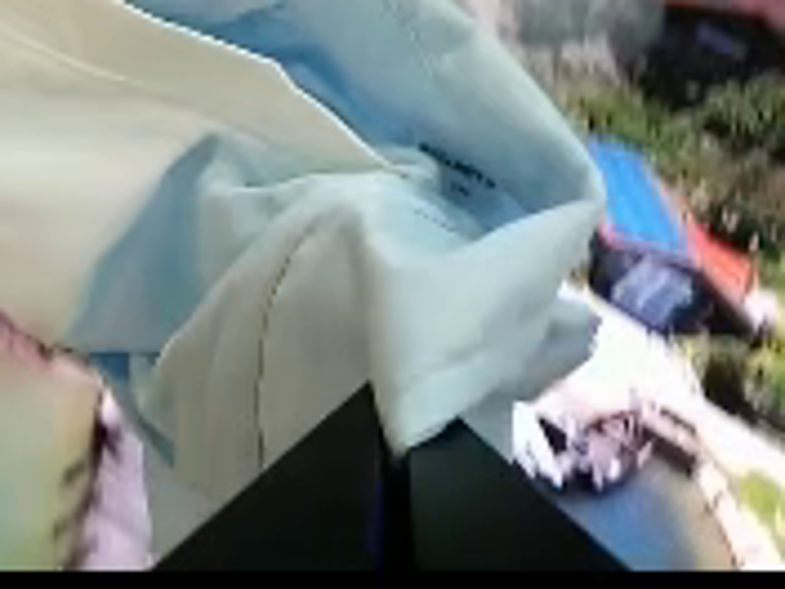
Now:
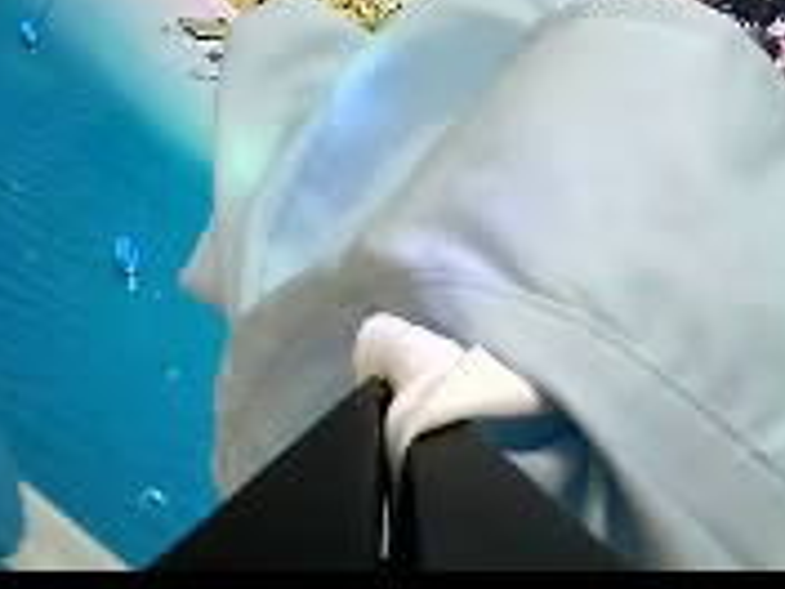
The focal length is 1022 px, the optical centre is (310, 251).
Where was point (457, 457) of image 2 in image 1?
on the gripper
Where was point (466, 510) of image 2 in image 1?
on the gripper
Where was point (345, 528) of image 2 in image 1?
on the gripper
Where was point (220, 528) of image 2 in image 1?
on the gripper
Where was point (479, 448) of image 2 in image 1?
on the gripper
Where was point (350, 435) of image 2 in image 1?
on the gripper
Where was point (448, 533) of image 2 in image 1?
on the gripper
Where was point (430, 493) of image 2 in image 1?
on the gripper
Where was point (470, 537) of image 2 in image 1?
on the gripper
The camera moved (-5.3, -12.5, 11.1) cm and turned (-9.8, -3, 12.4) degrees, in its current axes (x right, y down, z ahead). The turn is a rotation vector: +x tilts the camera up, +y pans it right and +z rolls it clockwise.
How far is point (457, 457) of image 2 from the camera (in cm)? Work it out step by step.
Same point in image 1: it moves with the camera, so can't triangulate
Depth by eye ≈ 13.2 cm
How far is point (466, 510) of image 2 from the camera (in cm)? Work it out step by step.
Same point in image 1: it moves with the camera, so can't triangulate
Depth by eye ≈ 11.6 cm
